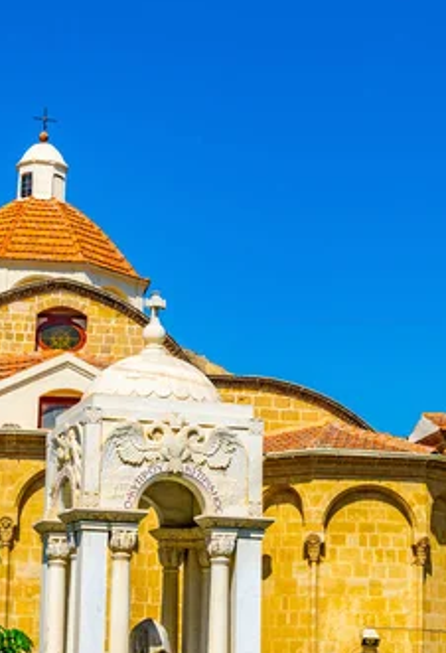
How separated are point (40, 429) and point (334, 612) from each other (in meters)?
5.35

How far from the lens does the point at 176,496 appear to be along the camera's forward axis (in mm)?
15917

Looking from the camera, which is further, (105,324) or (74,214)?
(74,214)

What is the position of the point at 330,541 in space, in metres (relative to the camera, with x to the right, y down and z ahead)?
(1.67, 3.34, 24.16)

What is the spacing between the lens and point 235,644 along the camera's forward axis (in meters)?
14.6

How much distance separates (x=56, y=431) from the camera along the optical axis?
15747mm

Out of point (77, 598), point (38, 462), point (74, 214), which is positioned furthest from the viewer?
point (74, 214)

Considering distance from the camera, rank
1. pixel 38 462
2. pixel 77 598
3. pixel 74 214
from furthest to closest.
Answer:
1. pixel 74 214
2. pixel 38 462
3. pixel 77 598

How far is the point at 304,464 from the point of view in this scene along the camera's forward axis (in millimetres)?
24236

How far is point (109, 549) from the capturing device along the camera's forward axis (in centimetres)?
1450

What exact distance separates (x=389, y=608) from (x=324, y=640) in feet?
3.79

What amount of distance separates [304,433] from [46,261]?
7.46 meters

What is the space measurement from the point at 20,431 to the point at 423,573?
6625mm

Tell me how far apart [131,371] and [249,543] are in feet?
6.70

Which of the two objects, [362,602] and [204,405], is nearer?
[204,405]

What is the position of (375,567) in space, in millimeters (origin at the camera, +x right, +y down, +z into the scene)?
(2372, 3735, 24159)

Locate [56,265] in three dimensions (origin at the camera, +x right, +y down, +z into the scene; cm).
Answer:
(-328, -120, 3062)

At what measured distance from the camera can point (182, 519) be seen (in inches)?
627

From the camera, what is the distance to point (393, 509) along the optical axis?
80.3ft

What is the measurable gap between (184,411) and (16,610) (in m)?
9.60

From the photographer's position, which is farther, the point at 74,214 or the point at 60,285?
the point at 74,214

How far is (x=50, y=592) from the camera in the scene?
1542cm

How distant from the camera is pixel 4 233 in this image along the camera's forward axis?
31.4 meters
